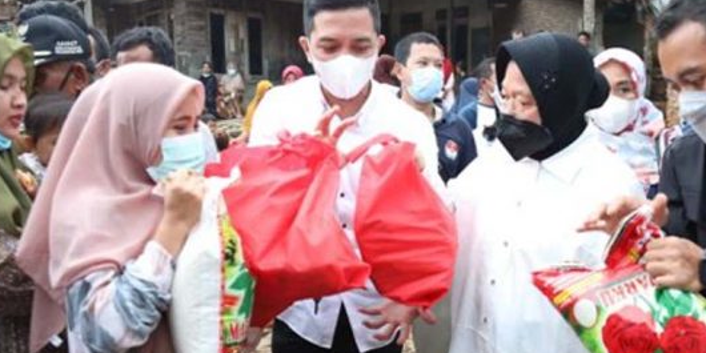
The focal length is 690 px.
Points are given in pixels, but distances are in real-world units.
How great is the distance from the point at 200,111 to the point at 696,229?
4.40 ft

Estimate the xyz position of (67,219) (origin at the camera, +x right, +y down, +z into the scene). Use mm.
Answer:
(-670, 100, 1639)

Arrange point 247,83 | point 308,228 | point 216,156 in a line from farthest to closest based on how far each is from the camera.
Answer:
point 247,83, point 216,156, point 308,228

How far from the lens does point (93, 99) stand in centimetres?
177

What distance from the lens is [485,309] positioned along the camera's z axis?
6.69 feet

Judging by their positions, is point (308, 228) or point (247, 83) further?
point (247, 83)

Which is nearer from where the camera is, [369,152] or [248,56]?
[369,152]

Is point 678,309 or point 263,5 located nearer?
point 678,309

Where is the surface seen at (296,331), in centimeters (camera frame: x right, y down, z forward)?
(-19, 52, 233)

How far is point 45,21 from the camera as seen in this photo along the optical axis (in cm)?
309

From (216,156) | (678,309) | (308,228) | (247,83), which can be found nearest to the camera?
(678,309)

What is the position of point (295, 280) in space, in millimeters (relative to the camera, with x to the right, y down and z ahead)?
(-145, 260, 1723)

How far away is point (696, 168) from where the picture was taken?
179cm

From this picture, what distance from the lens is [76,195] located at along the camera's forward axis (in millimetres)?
1657

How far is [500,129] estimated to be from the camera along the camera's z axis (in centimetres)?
202

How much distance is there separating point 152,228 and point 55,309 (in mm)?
413

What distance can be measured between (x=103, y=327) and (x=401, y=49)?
3146mm

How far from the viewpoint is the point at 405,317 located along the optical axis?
2.00 meters

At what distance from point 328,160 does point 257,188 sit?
22cm

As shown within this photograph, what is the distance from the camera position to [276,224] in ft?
5.68

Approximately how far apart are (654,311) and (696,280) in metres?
0.12

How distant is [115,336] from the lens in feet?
5.21

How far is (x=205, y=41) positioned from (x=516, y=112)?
13837 mm
